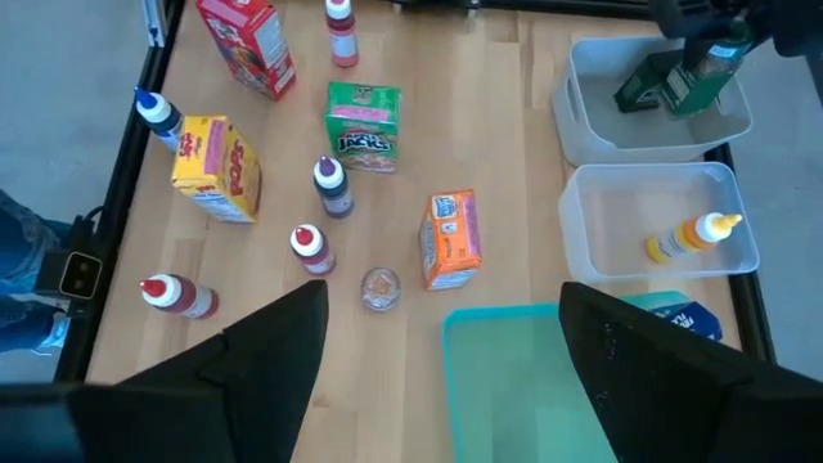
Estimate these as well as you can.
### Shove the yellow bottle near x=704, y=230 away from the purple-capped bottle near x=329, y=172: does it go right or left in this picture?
right

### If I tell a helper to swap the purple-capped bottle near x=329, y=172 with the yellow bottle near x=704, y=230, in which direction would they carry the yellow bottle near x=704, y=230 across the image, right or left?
left

